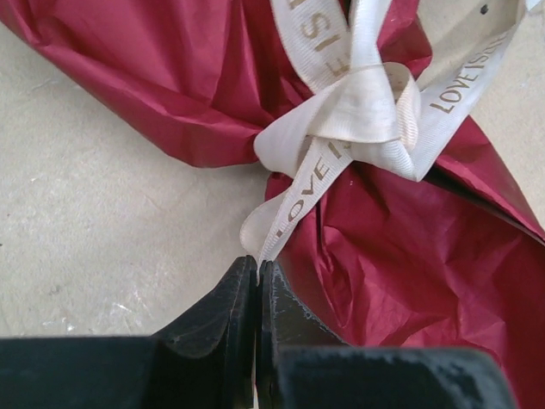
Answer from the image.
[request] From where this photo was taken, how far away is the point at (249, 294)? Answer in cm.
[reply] 10.2 centimeters
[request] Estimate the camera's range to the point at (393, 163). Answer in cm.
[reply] 12.8 centimeters
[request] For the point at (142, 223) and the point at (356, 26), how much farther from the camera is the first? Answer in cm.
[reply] 7.5 centimeters
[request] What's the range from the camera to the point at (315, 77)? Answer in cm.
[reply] 13.4 centimeters
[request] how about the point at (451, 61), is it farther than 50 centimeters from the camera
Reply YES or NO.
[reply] NO
